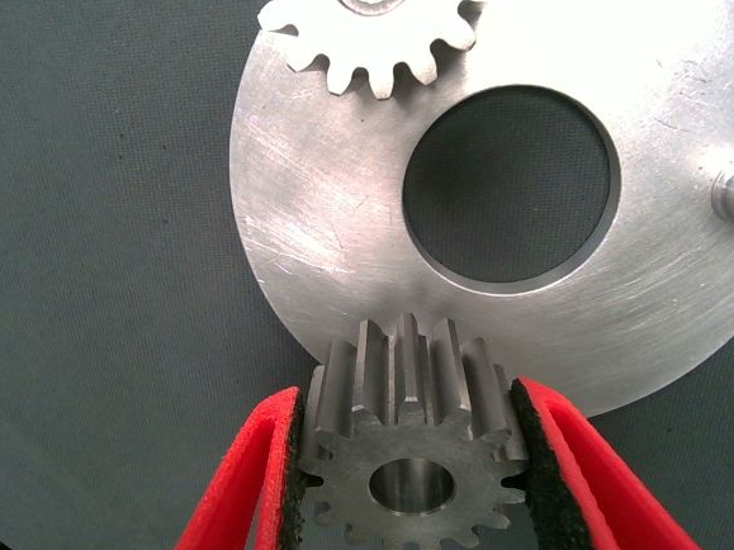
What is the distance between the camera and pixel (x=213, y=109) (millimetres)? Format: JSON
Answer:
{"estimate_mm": 126}
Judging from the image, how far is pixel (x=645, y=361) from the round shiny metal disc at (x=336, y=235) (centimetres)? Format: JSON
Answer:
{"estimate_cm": 9.0}
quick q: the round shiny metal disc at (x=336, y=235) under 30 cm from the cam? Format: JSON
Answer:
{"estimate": true}
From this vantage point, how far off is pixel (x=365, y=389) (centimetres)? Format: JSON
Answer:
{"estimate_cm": 8.3}
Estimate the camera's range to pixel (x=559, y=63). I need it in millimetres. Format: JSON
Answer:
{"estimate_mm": 107}
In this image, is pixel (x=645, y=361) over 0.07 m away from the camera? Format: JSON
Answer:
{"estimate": true}
